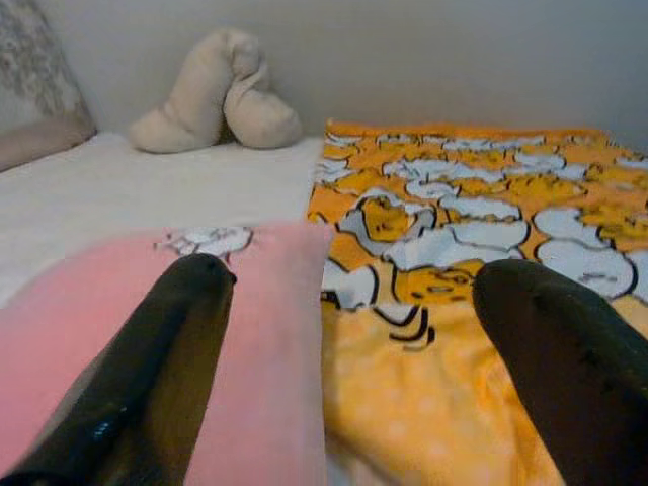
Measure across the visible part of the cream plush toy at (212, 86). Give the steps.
Real size ≈ 28.1 cm
Endpoints: (210, 34), (215, 142)
Size in the image = √((215 - 210)² + (142 - 34)²) = 108 px
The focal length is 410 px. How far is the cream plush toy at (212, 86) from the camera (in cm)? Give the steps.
Distance = focal length × real size / size in the image = 410 × 28.1 / 108 = 106.7 cm
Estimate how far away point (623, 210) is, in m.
0.659
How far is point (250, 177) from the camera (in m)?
0.903
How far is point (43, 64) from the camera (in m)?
1.185
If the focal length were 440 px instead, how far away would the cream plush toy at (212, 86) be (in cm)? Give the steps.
Distance = focal length × real size / size in the image = 440 × 28.1 / 108 = 114.5 cm
